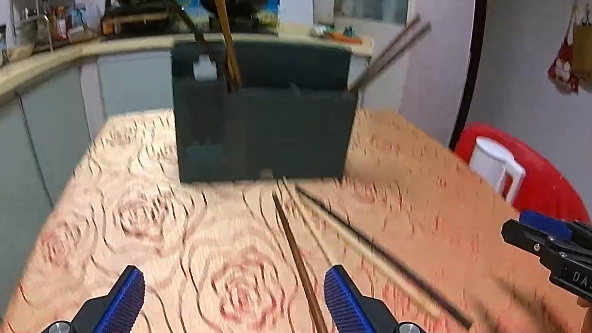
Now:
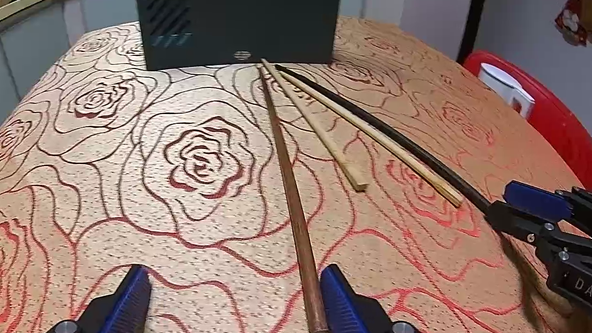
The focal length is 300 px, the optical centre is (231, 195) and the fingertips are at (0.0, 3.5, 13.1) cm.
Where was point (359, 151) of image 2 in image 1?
[362, 278]
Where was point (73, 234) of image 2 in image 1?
out of view
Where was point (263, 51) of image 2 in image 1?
[283, 170]
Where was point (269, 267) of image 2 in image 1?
out of view
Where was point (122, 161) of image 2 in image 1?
[178, 290]
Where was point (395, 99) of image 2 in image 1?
[395, 218]
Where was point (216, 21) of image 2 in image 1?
[246, 147]
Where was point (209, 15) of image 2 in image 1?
[241, 143]
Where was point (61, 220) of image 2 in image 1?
out of view
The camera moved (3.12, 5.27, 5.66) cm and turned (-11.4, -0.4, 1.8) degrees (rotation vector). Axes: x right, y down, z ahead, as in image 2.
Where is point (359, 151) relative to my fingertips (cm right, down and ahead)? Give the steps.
Same point in image 1: (362, 278)
Lens distortion: too large to triangulate
Depth ≈ 19.0 cm
Right of the camera ≈ 8.7 cm
Down from the camera ≈ -3.0 cm
From the fingertips = (right, down, depth) − fingertips = (8.7, -3.0, 19.0) − (0.0, 3.5, 13.1) = (8.7, -6.5, 5.9) cm
Would the fingertips close on that exact spot? no
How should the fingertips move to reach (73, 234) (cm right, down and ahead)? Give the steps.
Same point in image 1: out of view, so can't triangulate
Depth ≈ 14.2 cm
Right of the camera ≈ -8.4 cm
Down from the camera ≈ 2.1 cm
From the fingertips = (right, down, depth) − fingertips = (-8.4, 2.1, 14.2) − (0.0, 3.5, 13.1) = (-8.4, -1.4, 1.1) cm
Would the fingertips close on that exact spot? no
